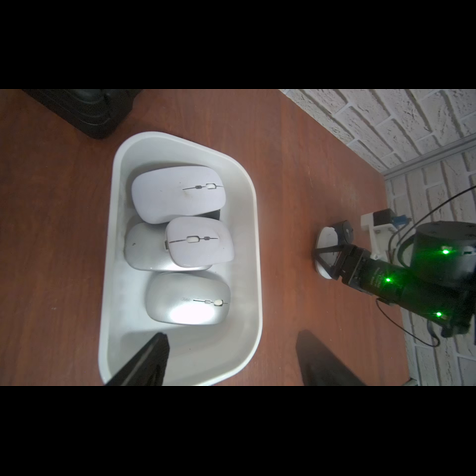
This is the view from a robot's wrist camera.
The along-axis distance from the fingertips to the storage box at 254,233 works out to 14.1 cm.
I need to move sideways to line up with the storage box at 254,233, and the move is 2.7 cm to the right.
